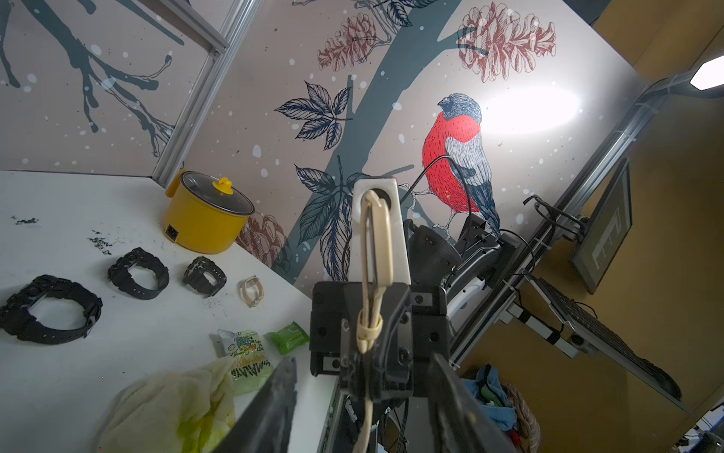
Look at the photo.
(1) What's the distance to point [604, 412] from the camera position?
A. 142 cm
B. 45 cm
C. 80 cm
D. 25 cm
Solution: C
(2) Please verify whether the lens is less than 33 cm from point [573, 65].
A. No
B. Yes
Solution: A
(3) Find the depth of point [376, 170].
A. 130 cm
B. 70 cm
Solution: B
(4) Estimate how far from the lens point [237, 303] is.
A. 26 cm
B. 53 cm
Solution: B
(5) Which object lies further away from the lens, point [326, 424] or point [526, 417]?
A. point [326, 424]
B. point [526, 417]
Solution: B
